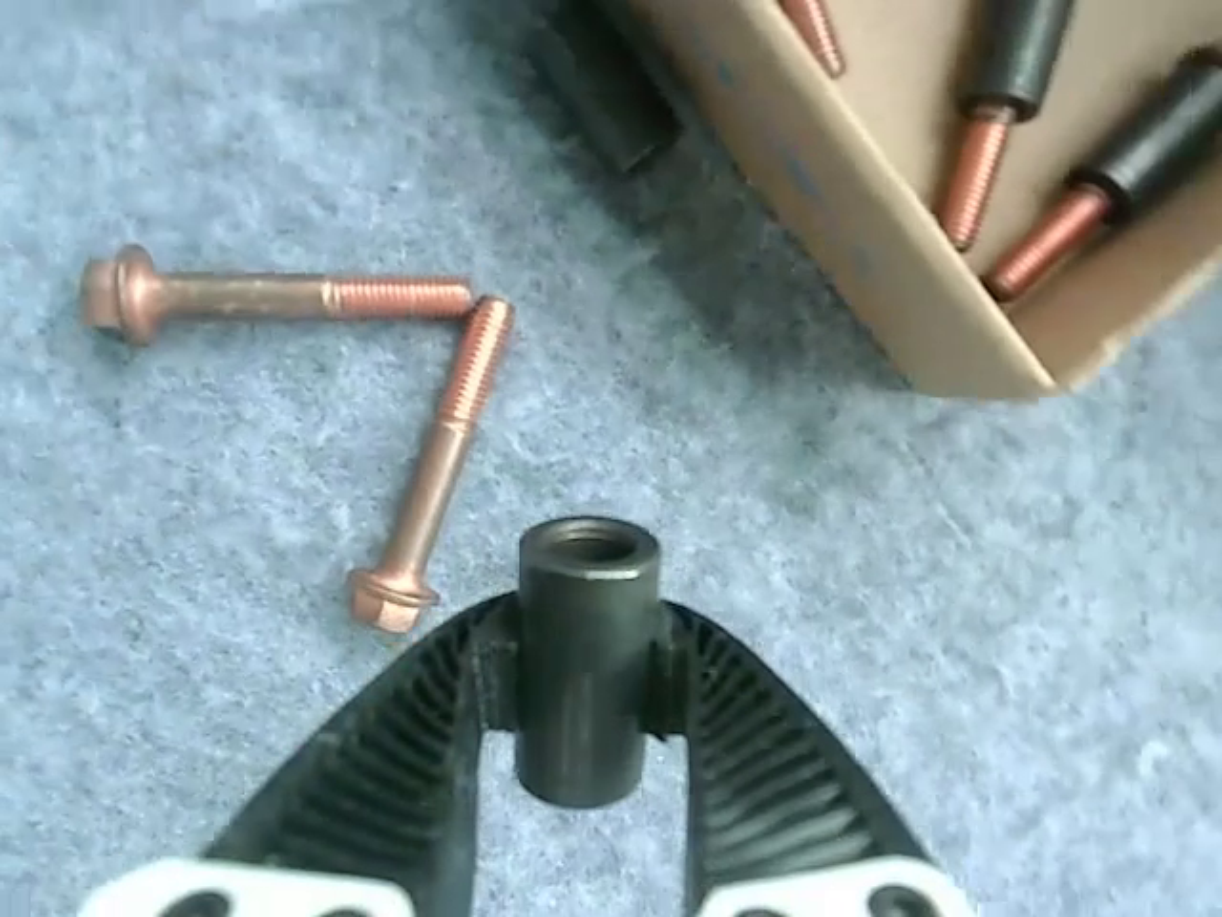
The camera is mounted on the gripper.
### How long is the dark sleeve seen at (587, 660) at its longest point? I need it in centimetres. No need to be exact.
That's around 4 cm.

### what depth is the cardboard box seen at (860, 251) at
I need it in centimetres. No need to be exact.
Looks like 17 cm.

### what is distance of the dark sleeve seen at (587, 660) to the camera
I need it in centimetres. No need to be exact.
10 cm from the camera.

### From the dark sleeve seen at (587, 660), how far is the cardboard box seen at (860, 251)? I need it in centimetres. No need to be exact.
Around 11 cm, point to point.

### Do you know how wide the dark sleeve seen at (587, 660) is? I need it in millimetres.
Just about 19 mm.

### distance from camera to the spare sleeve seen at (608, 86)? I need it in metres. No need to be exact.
The depth is 0.18 m.

